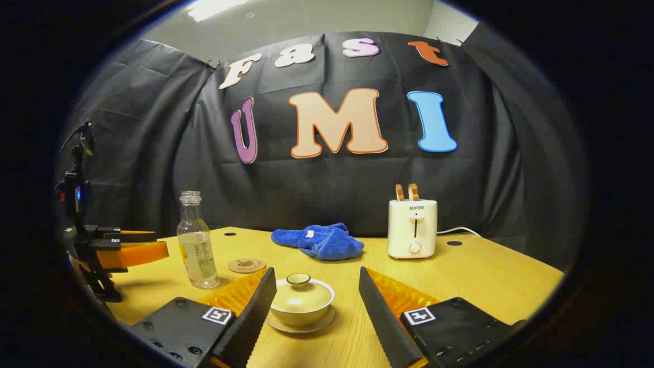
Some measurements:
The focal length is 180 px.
From the viewpoint of this photo, the teacup at pixel (301,300) is 14.8 cm away.
The camera's distance to point (228,151) comes out to 70.1 cm.
The camera is separated from point (295,135) by 70.4 cm.
